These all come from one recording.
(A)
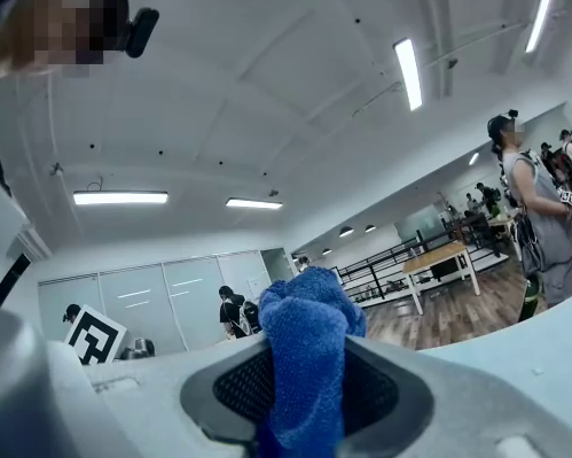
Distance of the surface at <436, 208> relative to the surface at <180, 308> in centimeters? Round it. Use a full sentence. The 3D distance between the surface at <180, 308> and the surface at <436, 208> comes to 784 cm.
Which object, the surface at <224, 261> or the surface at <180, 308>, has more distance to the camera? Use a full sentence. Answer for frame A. In terms of distance to the camera, between the surface at <224, 261> and the surface at <180, 308> the larger belongs to the surface at <224, 261>.
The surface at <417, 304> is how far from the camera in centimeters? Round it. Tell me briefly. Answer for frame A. The depth at the surface at <417, 304> is 193 cm.
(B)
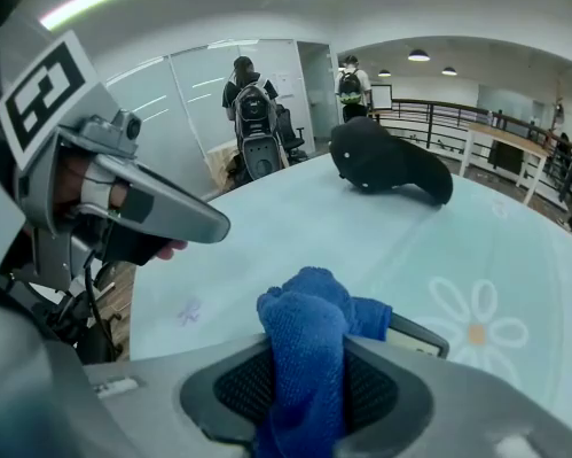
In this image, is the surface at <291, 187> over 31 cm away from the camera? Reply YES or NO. YES
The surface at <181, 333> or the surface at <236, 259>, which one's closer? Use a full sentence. Comparing the surface at <236, 259> and the surface at <181, 333>, the smaller distance from the camera belongs to the surface at <181, 333>.
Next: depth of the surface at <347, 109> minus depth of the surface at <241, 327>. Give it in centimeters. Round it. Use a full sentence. How much farther the surface at <347, 109> is than the surface at <241, 327> from the camera: 201 cm.
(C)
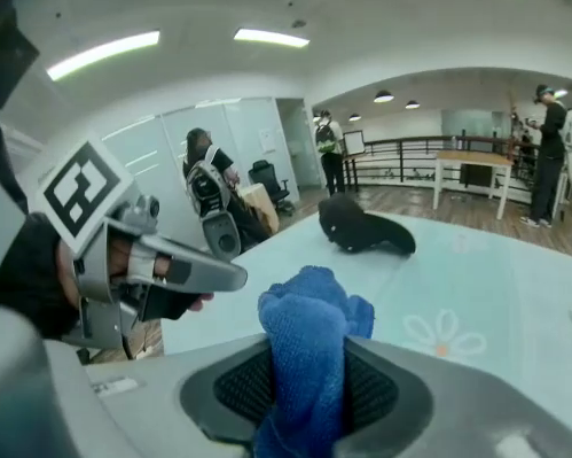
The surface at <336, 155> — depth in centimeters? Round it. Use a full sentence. The camera is separated from the surface at <336, 155> by 263 cm.
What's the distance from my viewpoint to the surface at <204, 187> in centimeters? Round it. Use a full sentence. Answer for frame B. In camera coordinates, the surface at <204, 187> has a depth of 283 cm.
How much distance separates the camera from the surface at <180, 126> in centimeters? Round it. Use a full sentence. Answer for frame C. The range from the camera to the surface at <180, 126> is 242 cm.
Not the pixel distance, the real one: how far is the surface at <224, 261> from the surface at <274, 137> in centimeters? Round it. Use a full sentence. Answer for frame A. The real-world distance between the surface at <224, 261> and the surface at <274, 137> is approximately 256 cm.
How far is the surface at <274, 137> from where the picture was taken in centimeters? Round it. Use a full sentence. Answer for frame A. The camera is separated from the surface at <274, 137> by 294 cm.
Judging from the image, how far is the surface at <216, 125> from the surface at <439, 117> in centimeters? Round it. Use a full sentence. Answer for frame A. The distance separating the surface at <216, 125> and the surface at <439, 117> is roughly 405 cm.
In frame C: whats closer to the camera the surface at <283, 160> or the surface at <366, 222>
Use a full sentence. Looking at the surface at <283, 160> and the surface at <366, 222>, the camera sits closer to the surface at <366, 222>.
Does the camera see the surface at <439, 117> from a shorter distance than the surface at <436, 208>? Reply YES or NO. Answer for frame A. YES
